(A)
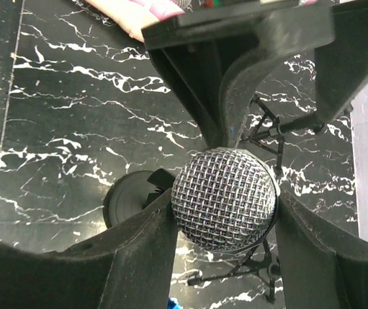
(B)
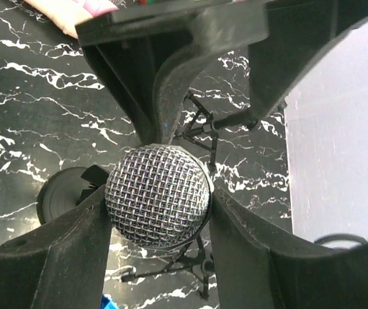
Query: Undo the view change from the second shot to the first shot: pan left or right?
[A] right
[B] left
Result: [A] right
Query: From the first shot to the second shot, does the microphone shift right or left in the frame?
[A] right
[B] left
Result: [B] left
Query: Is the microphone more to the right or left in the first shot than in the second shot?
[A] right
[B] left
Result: [A] right
